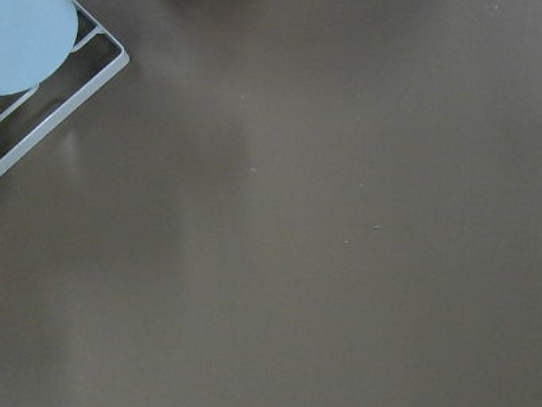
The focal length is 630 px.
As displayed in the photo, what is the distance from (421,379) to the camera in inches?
15.32

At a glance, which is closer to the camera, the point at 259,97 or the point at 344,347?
the point at 344,347

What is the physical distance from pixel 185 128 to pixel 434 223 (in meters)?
0.179

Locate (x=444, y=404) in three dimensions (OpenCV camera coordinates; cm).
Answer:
(10.7, 12.5, 38.5)

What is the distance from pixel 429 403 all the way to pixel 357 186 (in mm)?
144

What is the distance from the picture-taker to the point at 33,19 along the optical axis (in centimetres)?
32.8

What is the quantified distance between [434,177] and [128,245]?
0.206 metres

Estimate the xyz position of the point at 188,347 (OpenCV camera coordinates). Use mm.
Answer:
(-51, 89, 400)

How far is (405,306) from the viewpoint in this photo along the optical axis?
15.68 inches

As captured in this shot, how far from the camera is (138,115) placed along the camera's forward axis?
43.2 cm

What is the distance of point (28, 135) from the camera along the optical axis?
42.3 centimetres

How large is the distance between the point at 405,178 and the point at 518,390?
0.151 m

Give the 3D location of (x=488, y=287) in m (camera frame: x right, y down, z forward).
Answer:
(0.141, 0.055, 0.398)

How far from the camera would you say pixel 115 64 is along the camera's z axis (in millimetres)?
429

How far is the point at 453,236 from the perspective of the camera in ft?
1.330

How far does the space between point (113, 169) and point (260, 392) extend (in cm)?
17.3

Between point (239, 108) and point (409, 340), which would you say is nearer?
point (409, 340)

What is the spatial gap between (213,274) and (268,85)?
0.134 metres

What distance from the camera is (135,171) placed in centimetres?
42.4

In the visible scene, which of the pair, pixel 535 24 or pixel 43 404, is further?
pixel 535 24

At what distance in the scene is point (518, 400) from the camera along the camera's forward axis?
384 mm
